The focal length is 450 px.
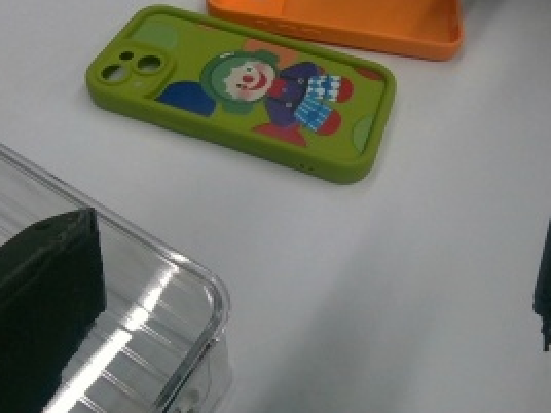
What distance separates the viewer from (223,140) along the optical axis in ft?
0.704

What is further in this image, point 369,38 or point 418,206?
point 369,38

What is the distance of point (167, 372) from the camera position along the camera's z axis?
162mm

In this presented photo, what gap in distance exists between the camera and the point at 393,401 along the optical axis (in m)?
0.161

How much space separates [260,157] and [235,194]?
0.91 inches

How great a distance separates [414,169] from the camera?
0.710 feet

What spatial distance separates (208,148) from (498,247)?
0.140 m

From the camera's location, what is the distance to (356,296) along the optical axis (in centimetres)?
18.1

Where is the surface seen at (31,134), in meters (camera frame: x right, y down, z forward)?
(-0.119, -0.035, 0.218)

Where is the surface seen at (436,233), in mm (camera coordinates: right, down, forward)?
(72, 12, 198)

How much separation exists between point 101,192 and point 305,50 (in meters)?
0.129

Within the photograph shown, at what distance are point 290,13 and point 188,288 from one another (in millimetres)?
184

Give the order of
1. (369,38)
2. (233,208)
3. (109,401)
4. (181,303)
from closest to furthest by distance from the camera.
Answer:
(109,401) < (181,303) < (233,208) < (369,38)

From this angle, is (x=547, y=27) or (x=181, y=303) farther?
(x=547, y=27)

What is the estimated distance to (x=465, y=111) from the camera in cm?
23.8

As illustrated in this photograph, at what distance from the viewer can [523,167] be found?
8.69 inches

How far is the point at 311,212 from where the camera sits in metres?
0.201

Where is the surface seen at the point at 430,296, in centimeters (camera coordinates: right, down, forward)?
(6.3, 3.7, 18.3)

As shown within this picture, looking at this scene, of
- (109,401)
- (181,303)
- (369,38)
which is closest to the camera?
(109,401)

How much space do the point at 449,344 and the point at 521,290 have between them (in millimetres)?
42

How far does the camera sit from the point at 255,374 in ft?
0.537

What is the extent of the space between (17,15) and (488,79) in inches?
11.11
